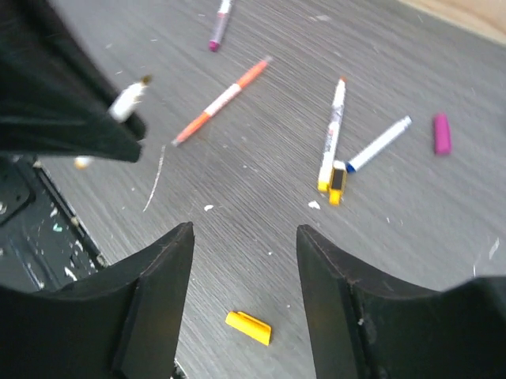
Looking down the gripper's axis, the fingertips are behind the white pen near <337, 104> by 19.7 cm.
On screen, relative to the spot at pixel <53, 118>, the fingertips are lower.
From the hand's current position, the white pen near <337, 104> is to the right.
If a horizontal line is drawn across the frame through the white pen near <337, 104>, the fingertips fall below it.
